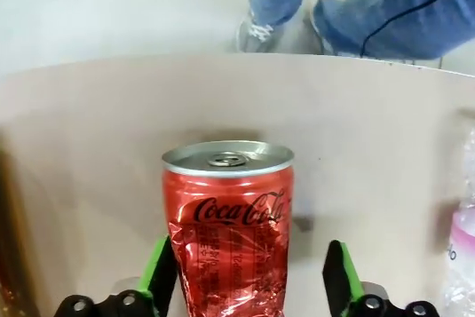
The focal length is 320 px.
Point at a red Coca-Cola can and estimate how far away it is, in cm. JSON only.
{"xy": [226, 188], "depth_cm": 10.5}
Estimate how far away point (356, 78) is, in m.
0.14
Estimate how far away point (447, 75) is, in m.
0.15
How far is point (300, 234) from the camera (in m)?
0.16
